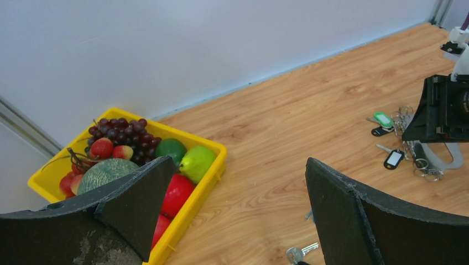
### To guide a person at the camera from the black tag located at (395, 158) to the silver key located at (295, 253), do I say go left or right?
left

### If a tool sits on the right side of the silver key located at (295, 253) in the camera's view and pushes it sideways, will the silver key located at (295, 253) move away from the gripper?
no

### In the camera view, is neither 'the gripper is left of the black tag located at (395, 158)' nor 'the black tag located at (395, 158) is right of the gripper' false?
yes

